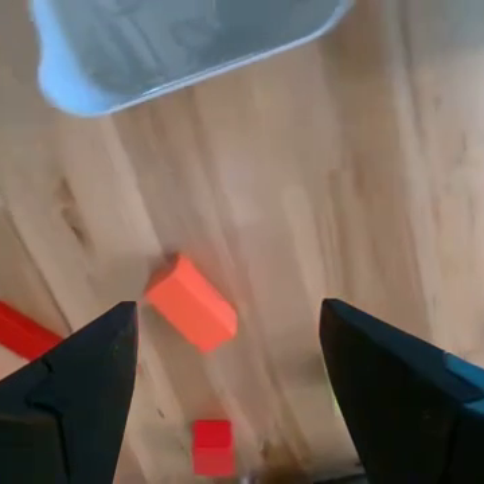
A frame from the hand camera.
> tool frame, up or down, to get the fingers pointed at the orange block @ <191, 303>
down
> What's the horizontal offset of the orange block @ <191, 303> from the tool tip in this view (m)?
0.010 m left
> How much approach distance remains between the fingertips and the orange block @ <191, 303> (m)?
0.155 m
